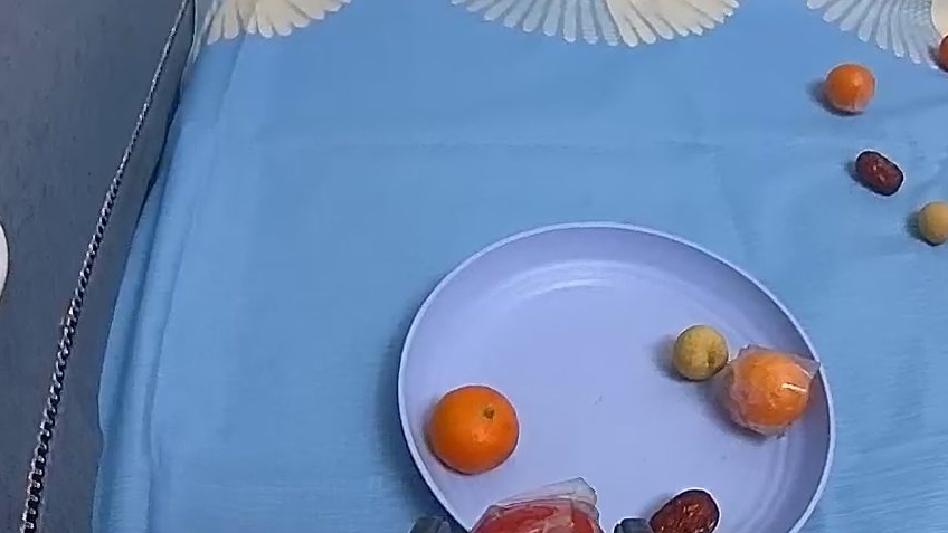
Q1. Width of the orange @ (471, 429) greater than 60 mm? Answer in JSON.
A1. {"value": false}

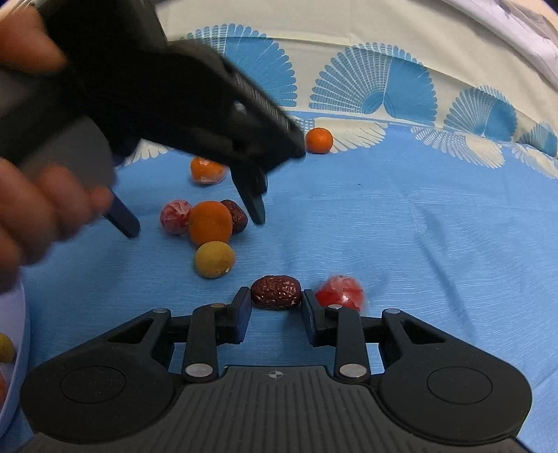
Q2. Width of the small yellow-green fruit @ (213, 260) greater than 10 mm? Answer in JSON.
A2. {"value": true}

